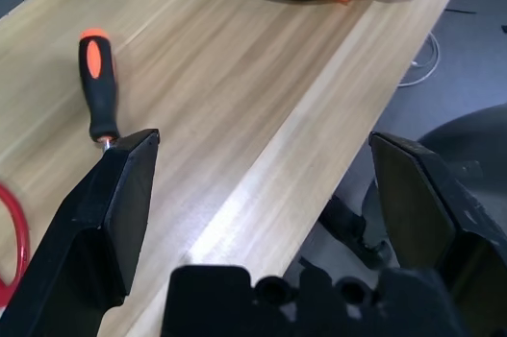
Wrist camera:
(1) Measure the width of the black-and-orange screwdriver handle at (x=99, y=84) from the image.
Solution: 0.022 meters
(2) What's the z-distance of the black-and-orange screwdriver handle at (x=99, y=84) from the camera?
(A) 0.257 meters
(B) 0.497 meters
Solution: A
